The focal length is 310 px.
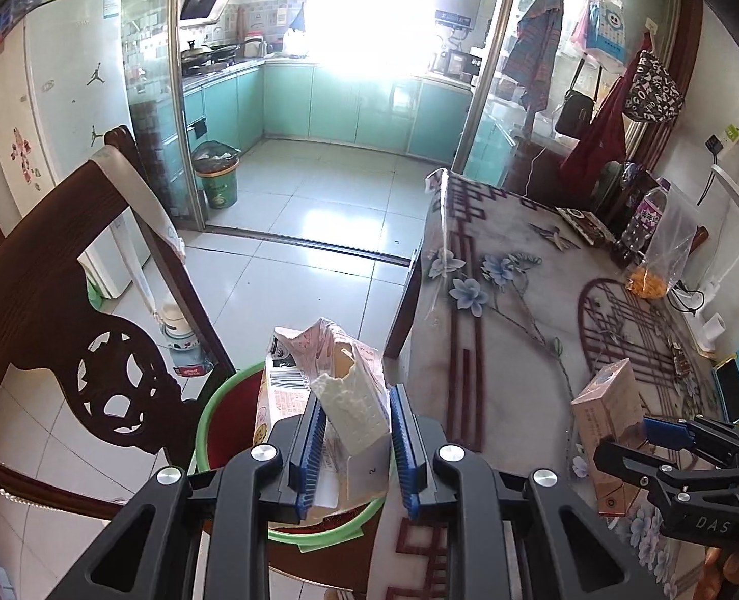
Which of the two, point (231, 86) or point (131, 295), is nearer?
point (131, 295)

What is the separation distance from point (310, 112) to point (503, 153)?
72.46 inches

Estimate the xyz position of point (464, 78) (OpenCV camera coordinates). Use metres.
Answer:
(0.799, -1.843, 2.031)

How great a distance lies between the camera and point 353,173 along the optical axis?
2117 millimetres

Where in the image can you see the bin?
(215,433)

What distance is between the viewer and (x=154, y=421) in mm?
360

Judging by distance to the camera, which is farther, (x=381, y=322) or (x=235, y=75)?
(x=235, y=75)

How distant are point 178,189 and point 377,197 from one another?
120.6 cm

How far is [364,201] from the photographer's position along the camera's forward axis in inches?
74.16

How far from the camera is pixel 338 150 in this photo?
7.783 ft

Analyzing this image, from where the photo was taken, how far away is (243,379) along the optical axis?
37.5 cm

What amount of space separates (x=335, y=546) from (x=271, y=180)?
81.12 inches

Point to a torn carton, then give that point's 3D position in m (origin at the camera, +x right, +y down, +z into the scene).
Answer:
[337, 398], at (-0.010, 0.033, 0.101)

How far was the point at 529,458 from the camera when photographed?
271 mm

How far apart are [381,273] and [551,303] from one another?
3.550 feet

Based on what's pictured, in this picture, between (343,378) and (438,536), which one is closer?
(343,378)

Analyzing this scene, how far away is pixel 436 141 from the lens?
2.279 meters

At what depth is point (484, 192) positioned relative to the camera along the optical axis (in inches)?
24.85

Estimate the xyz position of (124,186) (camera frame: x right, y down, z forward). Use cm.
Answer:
(-28.7, -14.1, 26.8)
